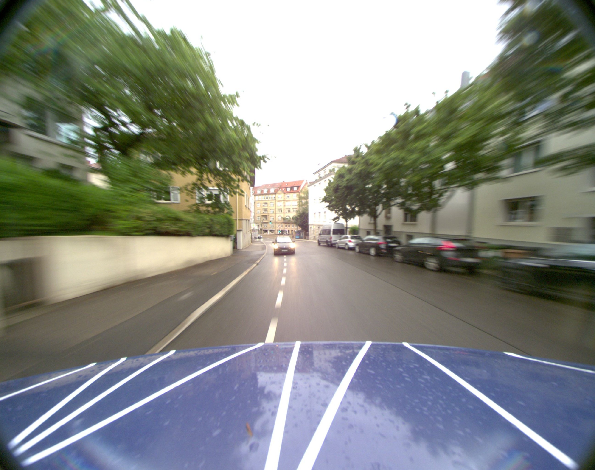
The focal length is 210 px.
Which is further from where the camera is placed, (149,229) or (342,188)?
(342,188)

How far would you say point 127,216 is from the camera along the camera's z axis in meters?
6.17

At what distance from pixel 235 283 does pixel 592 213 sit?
47.4ft

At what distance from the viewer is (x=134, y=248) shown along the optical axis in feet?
20.8

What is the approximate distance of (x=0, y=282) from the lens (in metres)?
3.68

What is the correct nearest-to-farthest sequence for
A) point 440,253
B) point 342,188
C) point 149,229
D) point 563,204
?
point 149,229, point 440,253, point 563,204, point 342,188

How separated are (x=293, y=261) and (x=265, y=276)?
13.8ft

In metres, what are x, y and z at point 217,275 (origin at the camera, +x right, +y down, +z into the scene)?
(-3.26, 1.52, 8.35)

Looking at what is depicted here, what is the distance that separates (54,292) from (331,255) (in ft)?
43.6

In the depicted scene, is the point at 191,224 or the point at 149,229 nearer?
the point at 149,229

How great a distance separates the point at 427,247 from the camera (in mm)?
8799

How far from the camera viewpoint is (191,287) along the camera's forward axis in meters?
6.39

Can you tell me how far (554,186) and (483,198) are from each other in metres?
3.88

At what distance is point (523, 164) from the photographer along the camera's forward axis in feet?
38.7

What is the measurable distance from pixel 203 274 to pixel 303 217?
181 feet

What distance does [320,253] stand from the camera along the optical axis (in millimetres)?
16734

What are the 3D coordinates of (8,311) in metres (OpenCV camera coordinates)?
(-5.16, 1.33, 3.71)

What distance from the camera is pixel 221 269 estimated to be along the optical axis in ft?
31.6

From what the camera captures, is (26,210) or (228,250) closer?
(26,210)

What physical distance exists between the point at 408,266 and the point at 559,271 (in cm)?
610

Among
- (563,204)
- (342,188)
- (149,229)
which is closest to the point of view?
(149,229)

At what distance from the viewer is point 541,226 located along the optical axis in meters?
10.3

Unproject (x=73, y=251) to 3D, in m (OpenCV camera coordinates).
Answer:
(-4.97, 0.30, 4.60)
